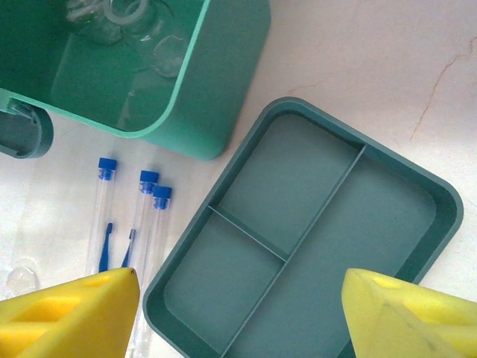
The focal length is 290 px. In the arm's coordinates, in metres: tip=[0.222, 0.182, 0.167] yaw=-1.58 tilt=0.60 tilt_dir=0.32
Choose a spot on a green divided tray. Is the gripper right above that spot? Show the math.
Green divided tray: pixel (311, 201)
Where the gripper would land: (279, 237)
Offset right in the picture: about 0.026 m
Offset up in the picture: about 0.030 m
Picture right, in the arm's axes = (cos(yaw), sin(yaw)) = (cos(-1.58), sin(-1.58)) = (-0.009, -1.000)
Picture up, in the arm's axes = (-sin(yaw), cos(yaw)) = (1.000, -0.009)
Move = offset right * picture right + offset up * picture up = 0.026 * (-0.009, -1.000) + 0.030 * (1.000, -0.009) = (0.030, -0.026) m
Goal = tip + move = (0.222, 0.182) + (0.030, -0.026) = (0.252, 0.156) m
Length of the move = sqrt(0.030^2 + (-0.026)^2) = 0.040 m
Lined up (within 0.02 m)? 0.040 >= 0.02, so no
